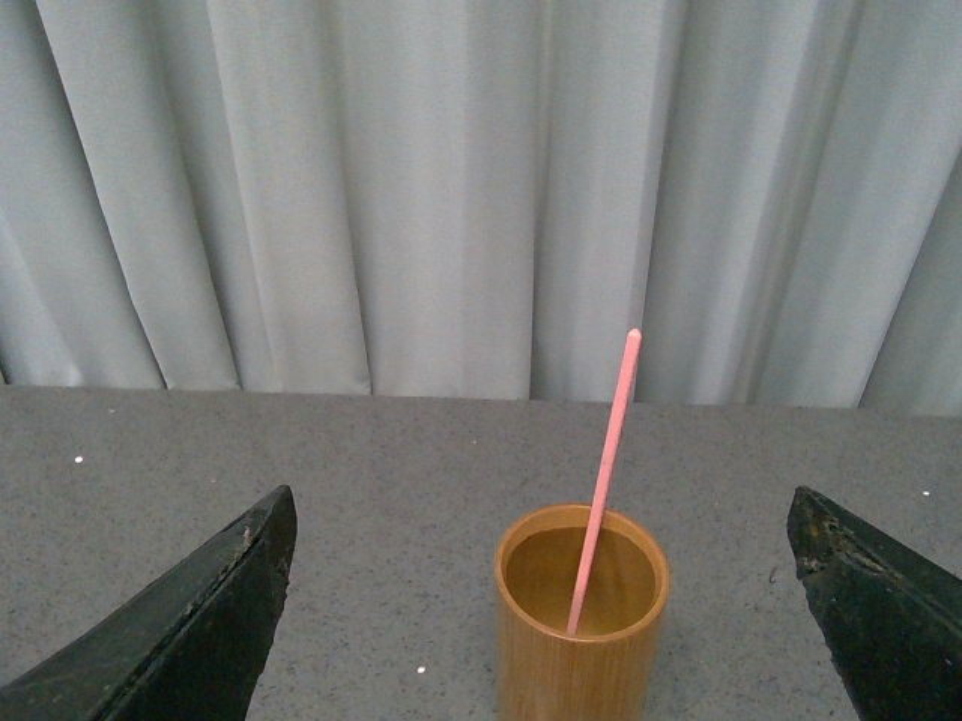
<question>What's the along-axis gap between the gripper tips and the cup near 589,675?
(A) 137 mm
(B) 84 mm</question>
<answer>(B)</answer>
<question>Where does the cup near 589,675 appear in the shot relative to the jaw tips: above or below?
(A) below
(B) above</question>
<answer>(A)</answer>
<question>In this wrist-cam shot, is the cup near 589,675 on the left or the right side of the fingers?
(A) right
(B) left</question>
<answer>(A)</answer>
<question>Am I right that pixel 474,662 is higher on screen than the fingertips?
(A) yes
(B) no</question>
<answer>(B)</answer>
